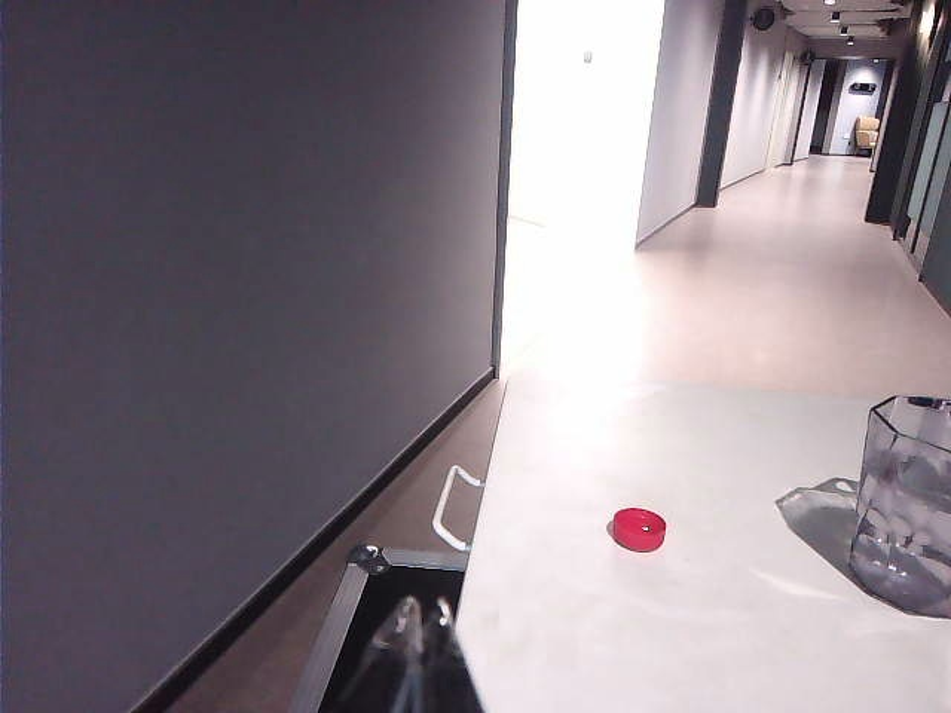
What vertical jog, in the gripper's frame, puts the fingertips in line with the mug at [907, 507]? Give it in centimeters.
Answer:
down: 17.1
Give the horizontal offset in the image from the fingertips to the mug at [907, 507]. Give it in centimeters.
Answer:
right: 23.5
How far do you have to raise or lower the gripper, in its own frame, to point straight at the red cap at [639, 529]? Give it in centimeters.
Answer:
down: 22.3
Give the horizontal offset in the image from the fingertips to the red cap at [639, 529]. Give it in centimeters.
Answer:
right: 10.3
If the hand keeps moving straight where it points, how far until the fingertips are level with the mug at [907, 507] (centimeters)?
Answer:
22.2
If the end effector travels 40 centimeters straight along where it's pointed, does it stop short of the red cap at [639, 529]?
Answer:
no
